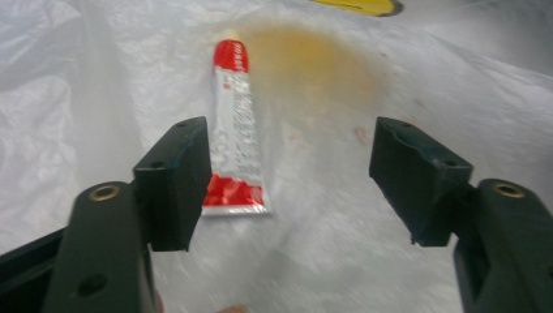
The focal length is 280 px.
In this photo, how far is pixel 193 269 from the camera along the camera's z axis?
0.118m

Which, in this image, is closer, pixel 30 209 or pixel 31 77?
pixel 30 209

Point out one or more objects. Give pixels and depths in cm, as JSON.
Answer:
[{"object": "small red-and-silver tube", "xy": [234, 131], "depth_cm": 15.1}]

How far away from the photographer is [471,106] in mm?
216

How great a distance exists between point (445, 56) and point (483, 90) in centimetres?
4.5

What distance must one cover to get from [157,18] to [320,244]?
0.194m

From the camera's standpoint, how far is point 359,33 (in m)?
0.252

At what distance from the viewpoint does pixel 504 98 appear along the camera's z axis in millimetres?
227

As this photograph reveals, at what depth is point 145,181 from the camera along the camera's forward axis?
0.072 m

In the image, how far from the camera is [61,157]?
5.30 inches

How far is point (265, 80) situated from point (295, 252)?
11.7 centimetres

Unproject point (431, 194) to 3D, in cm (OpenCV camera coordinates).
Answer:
(4.4, 1.1, 7.9)

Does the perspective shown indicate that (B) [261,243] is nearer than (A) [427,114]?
Yes

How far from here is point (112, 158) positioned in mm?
139

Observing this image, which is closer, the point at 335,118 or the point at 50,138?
the point at 50,138

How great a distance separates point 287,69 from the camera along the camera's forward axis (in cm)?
20.4

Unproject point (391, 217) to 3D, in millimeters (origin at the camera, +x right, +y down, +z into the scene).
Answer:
(62, 32, 149)

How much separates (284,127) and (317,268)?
0.083 meters
